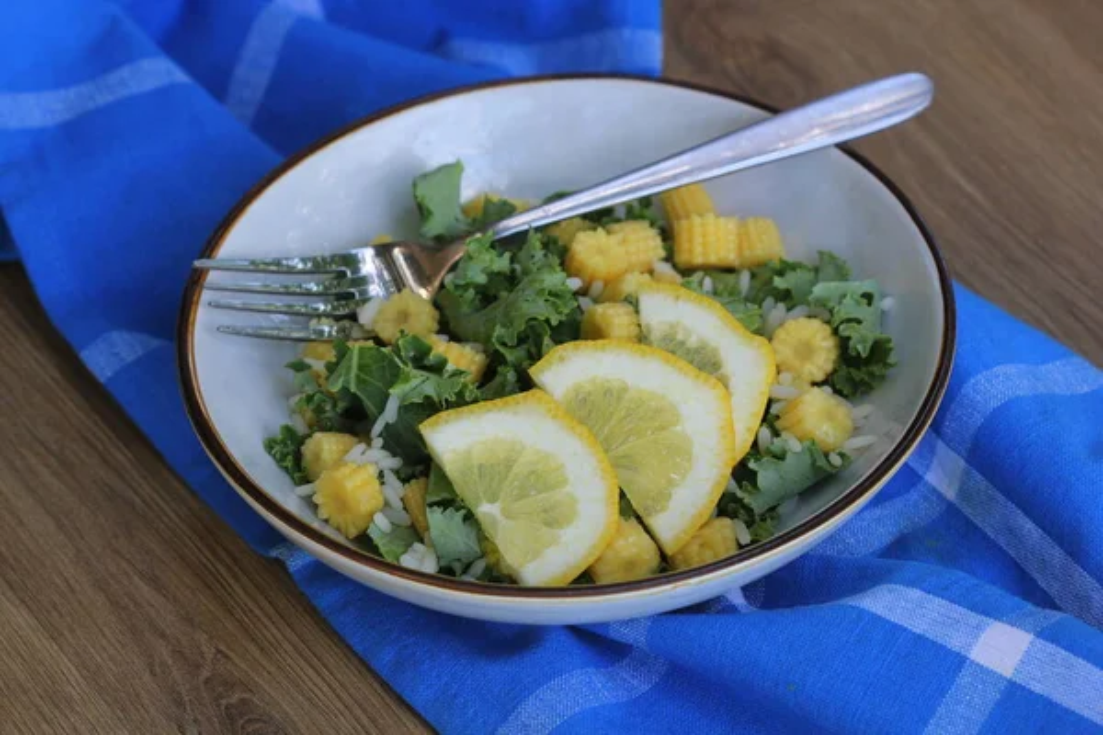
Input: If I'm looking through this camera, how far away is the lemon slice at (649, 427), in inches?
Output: 17.6 inches
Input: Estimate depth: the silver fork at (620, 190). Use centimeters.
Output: 51.0 centimeters
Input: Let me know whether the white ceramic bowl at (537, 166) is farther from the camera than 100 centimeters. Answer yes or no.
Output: no
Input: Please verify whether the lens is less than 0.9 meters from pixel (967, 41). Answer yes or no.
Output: yes
